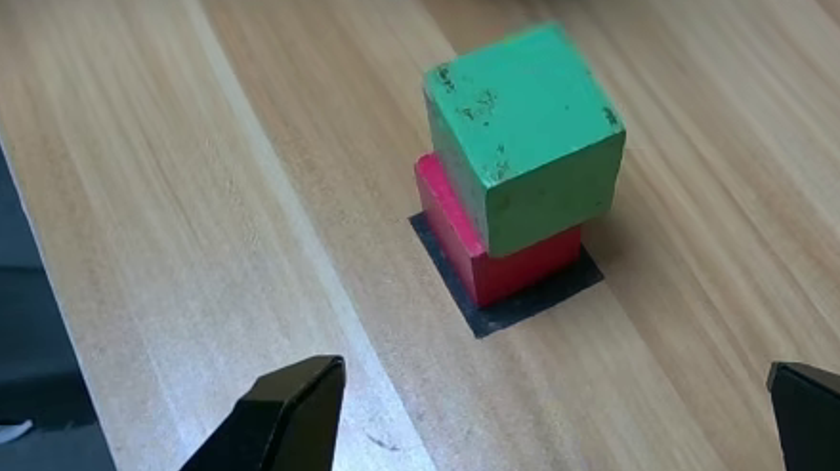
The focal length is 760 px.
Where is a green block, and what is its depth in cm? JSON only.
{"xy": [527, 134], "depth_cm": 19.2}
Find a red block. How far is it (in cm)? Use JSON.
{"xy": [489, 277], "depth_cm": 23.6}
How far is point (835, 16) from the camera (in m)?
0.291
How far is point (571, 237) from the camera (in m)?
0.240
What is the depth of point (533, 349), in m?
0.248
